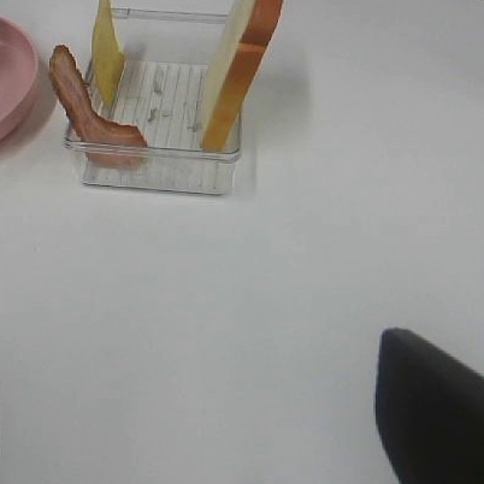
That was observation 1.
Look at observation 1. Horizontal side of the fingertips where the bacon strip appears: left
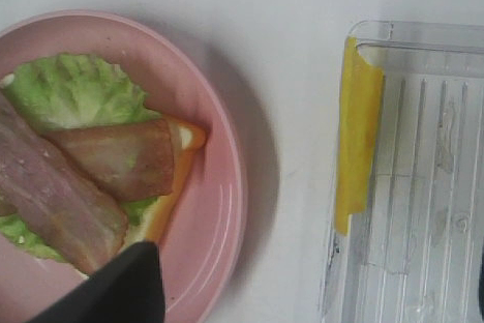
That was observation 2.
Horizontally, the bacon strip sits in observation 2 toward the left.
